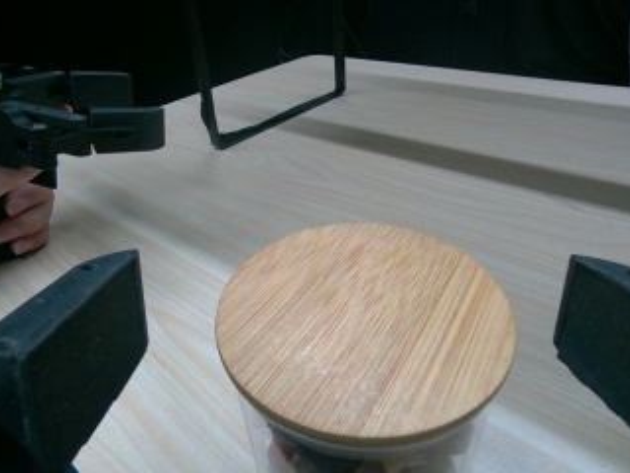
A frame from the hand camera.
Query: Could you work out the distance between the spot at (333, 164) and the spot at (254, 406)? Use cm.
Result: roughly 29.8 centimeters
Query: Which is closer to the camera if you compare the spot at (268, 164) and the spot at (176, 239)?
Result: the spot at (176, 239)
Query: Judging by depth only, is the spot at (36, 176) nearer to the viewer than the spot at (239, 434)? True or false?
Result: false
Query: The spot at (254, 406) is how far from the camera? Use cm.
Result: roughly 8.3 centimeters
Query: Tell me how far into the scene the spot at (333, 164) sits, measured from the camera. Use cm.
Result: roughly 36.4 centimeters
